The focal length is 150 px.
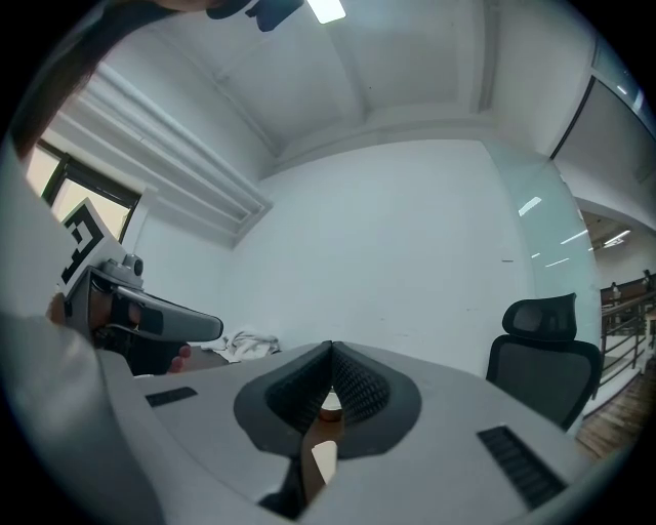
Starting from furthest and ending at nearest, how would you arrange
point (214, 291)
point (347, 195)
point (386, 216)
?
point (214, 291), point (347, 195), point (386, 216)

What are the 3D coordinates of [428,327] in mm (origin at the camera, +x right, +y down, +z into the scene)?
(571, 352, 768)

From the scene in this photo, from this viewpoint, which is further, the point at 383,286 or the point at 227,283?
the point at 227,283

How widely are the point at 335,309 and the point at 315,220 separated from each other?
2.485 ft

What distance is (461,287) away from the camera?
0.750m

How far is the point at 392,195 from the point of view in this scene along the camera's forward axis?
109.1 cm

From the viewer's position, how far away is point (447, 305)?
0.759m

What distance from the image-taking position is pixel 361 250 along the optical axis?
3.488 feet

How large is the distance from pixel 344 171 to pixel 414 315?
1.352 meters

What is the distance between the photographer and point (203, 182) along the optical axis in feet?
3.972

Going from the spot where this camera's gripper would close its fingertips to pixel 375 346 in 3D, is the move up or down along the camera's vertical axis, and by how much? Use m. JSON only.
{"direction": "down", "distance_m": 0.424}

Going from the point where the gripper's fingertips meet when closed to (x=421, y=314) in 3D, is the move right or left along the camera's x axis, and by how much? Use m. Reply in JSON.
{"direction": "right", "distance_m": 0.544}

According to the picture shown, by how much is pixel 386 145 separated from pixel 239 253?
6.441ft

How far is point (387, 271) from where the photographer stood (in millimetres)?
951

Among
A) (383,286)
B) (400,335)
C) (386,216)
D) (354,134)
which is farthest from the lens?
(354,134)

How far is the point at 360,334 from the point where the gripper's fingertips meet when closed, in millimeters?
904

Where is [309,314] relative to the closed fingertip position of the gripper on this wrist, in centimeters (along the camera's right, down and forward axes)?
(-13.5, 29.3, 97.5)

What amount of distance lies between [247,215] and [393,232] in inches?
68.41

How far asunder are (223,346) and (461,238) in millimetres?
1688

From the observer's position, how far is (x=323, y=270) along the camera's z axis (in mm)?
1138

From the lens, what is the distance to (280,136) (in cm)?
211.8

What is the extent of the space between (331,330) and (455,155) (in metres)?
1.763

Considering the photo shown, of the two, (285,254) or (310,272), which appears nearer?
(310,272)

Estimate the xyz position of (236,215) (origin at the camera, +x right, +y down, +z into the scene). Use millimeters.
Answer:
(-1207, -653, 1805)

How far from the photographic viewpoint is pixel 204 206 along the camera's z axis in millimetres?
1438

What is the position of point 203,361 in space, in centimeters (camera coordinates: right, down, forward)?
(-67.7, 51.5, 62.5)

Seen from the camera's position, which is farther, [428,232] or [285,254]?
[285,254]
